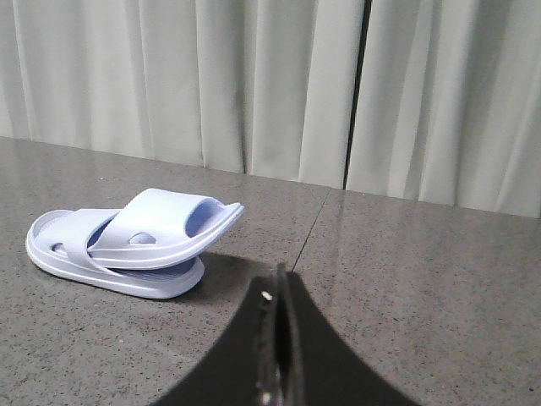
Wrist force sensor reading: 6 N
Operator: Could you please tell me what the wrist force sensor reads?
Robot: The wrist force sensor reads 6 N.
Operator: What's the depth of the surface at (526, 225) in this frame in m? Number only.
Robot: 0.676
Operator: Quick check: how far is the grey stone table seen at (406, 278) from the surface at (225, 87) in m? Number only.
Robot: 0.474
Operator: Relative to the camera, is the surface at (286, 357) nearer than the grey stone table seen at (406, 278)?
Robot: yep
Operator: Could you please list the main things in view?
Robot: White slipper-like items, a curtain, a dark gripper
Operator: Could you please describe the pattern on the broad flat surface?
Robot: Fine speckles
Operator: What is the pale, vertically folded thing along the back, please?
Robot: A curtain
